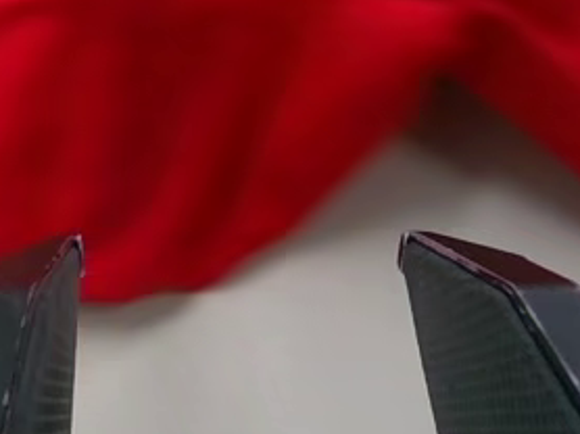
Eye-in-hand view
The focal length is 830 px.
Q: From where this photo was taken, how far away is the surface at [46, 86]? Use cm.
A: 15.4 cm
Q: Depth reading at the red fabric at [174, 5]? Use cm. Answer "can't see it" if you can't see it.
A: 16.0 cm
